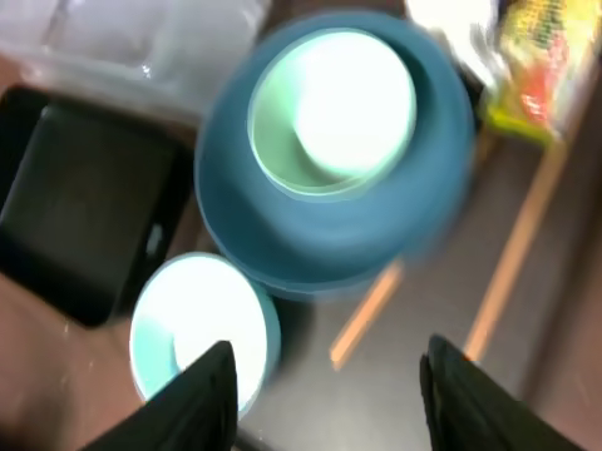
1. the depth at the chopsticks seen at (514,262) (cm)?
25.4 cm.
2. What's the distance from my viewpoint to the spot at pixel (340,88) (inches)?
12.2 in.
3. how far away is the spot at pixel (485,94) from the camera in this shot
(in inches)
10.5 in.
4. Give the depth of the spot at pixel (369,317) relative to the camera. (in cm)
29.0 cm.
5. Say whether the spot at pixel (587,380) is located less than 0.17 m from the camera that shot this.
No.
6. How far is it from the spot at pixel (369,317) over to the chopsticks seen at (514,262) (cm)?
10.4 cm.
